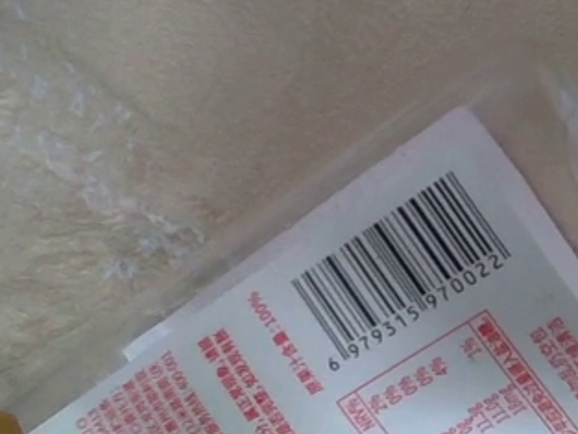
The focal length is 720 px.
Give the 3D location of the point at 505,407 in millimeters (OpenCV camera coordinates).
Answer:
(29, 26, 96)

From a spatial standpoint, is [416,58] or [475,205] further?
[416,58]

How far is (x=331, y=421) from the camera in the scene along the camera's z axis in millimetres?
104

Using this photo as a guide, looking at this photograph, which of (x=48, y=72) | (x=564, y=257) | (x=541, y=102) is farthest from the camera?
(x=48, y=72)

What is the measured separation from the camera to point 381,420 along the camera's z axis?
101 mm

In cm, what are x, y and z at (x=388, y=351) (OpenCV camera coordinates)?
(1.4, 1.8, 9.9)

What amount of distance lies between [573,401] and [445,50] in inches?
2.62

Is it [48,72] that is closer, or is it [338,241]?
[338,241]

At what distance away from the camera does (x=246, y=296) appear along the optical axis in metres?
0.105

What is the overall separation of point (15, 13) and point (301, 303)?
0.095m

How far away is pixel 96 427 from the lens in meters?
0.118

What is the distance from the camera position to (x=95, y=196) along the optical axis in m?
0.160

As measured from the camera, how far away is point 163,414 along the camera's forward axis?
11.3cm

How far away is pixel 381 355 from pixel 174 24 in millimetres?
80

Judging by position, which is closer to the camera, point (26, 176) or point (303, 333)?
point (303, 333)

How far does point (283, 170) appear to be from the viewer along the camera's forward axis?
0.145 m

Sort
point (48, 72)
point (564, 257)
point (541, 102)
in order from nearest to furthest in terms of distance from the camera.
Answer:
point (564, 257) → point (541, 102) → point (48, 72)

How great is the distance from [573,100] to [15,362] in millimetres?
138

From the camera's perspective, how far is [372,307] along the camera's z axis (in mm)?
98

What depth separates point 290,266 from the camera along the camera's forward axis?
0.101 metres

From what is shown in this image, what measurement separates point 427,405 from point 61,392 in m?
0.107

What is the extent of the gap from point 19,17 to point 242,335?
0.090 metres

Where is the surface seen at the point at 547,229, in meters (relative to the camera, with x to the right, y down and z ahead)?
(0.033, 0.002, 0.089)
